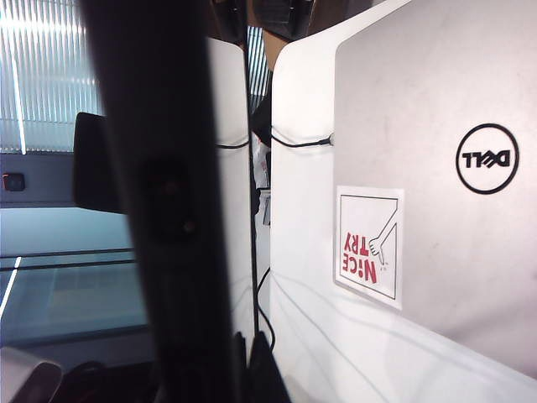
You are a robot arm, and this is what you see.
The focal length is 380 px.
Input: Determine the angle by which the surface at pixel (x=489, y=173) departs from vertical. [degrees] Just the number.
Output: 89
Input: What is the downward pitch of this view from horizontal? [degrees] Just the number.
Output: 22
